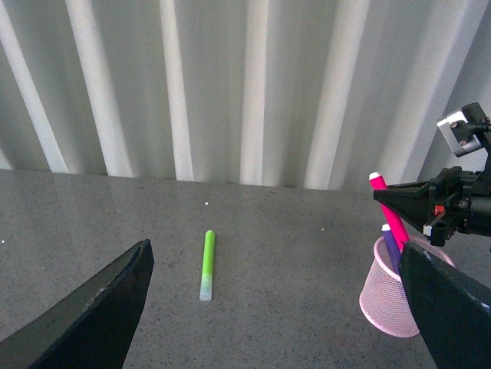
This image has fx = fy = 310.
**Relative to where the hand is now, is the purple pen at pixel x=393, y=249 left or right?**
Right.

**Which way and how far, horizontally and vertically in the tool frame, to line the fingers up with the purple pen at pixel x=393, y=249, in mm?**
Right: 173 mm / down: 182 mm.

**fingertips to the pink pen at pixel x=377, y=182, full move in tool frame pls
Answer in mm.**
Right: 136 mm / down: 91 mm / forward: 214 mm.

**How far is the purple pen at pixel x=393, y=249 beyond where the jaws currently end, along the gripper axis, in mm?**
Roughly 209 mm.

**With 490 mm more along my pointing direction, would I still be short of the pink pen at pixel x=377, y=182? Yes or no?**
No.

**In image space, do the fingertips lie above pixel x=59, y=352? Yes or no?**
Yes.

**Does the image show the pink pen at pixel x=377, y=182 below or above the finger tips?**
Above.

